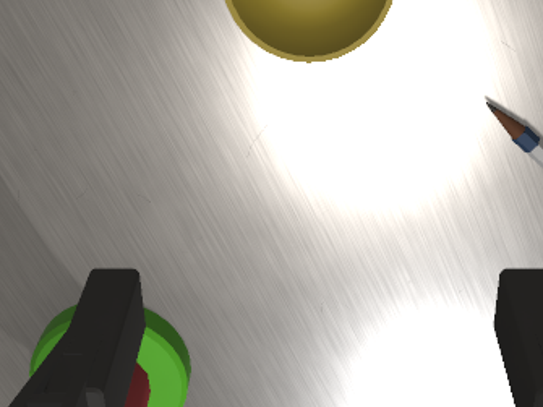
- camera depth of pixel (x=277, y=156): 0.485 meters
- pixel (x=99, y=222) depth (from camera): 0.507 meters
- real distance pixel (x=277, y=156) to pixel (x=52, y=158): 0.117 meters
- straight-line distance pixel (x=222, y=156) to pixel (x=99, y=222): 0.078 meters
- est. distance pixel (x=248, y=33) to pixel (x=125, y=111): 0.083 meters
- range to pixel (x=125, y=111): 0.478 meters
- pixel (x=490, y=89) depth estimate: 0.465 meters
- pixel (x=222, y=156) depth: 0.487 meters
